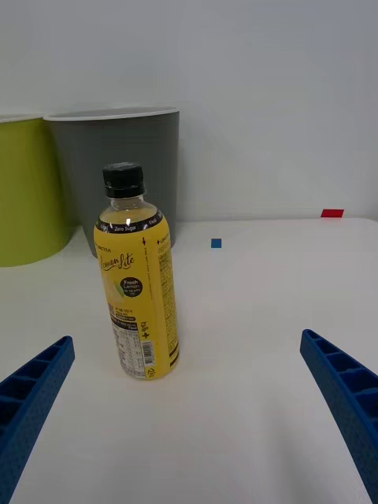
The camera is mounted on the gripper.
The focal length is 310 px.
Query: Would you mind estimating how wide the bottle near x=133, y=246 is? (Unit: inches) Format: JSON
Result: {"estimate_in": 2.3}
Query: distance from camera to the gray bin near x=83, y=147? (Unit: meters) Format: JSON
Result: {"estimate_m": 0.411}
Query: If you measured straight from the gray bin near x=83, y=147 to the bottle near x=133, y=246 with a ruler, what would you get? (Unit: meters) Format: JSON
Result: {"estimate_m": 0.245}
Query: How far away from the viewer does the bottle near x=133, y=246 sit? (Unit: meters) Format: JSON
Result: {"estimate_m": 0.233}
